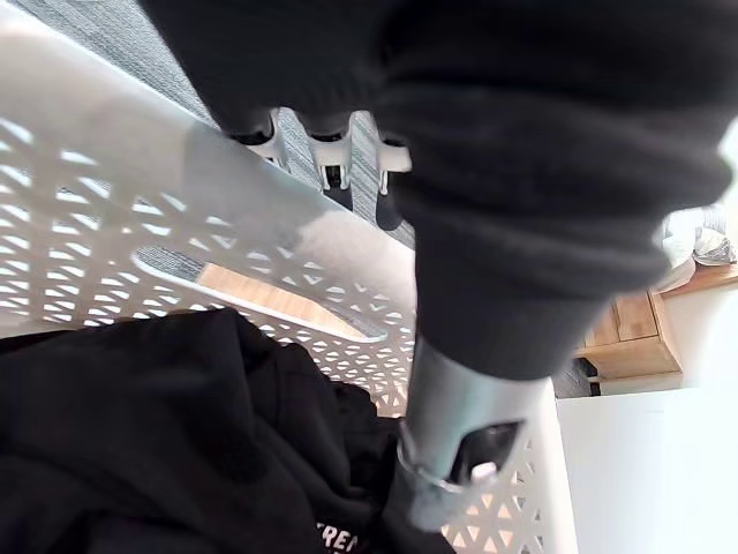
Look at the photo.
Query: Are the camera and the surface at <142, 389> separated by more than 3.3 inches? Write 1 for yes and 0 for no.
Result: 1
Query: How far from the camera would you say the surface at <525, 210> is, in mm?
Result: 48 millimetres
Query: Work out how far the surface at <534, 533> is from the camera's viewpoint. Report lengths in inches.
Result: 5.9 inches
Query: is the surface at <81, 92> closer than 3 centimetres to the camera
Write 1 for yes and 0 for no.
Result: 0
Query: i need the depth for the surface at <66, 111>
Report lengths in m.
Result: 0.074 metres
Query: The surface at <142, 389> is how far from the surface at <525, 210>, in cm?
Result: 16.4 centimetres
